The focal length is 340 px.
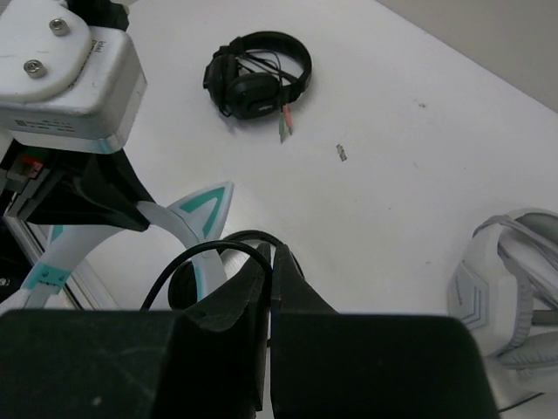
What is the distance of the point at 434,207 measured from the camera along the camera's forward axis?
49.3 cm

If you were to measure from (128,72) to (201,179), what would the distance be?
1.325ft

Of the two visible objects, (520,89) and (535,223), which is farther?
(520,89)

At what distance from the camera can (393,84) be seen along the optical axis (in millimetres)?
588

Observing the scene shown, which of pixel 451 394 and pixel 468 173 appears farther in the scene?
pixel 468 173

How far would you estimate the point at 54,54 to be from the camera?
10.6 cm

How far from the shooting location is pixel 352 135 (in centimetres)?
54.6

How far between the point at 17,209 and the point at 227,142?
375 millimetres

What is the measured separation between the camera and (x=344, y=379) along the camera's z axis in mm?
30

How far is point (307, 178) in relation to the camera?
1.698 ft

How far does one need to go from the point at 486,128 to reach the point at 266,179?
14.32 inches

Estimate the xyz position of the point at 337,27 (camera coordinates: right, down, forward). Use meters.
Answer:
(0.097, -0.341, 0.647)

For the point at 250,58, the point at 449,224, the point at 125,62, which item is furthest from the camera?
the point at 250,58

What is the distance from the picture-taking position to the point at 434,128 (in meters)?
0.547

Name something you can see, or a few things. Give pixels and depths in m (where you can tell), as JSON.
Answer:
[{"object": "grey-white headphones", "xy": [510, 280], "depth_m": 0.356}, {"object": "thin black cable", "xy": [203, 246]}]

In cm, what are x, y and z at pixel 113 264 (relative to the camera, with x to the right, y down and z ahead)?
(-24.0, 8.0, 47.2)

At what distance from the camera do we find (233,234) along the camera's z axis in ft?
1.515

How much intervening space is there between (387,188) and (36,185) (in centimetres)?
43.7
